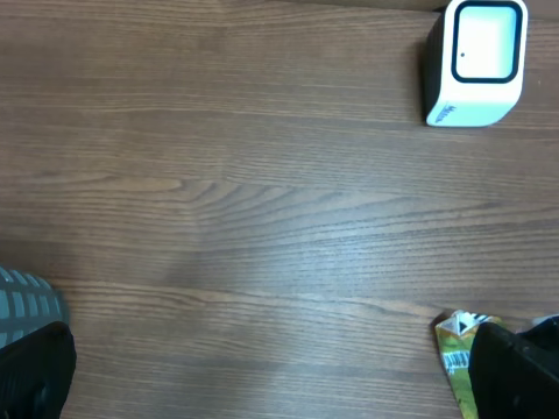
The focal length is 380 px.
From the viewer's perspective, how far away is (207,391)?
0.390 m

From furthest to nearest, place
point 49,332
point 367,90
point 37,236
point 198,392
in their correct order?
point 367,90 > point 37,236 > point 198,392 > point 49,332

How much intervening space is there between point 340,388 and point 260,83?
0.362 m

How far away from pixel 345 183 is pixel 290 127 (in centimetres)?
9.4

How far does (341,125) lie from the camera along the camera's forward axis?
46.2 cm

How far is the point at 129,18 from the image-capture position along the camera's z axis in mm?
480

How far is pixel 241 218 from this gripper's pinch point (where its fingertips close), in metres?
0.339

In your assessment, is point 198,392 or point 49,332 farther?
point 198,392

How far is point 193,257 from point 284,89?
0.232m

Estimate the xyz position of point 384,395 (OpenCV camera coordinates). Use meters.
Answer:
(0.110, 0.195, 0.397)

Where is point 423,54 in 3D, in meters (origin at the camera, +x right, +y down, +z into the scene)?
(0.183, -0.199, 0.487)

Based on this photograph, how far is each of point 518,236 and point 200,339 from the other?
0.377 meters

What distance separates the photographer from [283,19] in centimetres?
48.9

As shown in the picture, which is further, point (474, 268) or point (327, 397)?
point (474, 268)

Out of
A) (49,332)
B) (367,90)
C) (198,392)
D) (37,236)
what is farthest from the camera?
(367,90)

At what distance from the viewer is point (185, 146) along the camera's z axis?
44.7 centimetres

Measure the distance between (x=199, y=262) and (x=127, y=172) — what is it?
0.448 ft

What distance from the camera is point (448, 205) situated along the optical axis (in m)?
0.446

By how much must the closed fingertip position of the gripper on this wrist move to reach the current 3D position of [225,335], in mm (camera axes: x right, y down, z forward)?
(-54, 101, 307)

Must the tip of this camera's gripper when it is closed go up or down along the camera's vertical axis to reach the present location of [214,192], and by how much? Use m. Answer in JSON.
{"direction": "up", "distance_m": 0.054}

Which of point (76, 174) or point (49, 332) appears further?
point (76, 174)

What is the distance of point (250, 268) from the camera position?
1.375ft

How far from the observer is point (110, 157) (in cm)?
43.9

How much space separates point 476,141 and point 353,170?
0.518ft

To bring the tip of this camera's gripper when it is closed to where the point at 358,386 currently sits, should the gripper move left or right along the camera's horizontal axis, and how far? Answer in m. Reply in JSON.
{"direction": "right", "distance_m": 0.086}

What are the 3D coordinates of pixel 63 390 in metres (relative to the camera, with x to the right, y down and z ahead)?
(-0.052, 0.044, 0.088)

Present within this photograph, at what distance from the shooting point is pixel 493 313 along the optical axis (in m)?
0.421
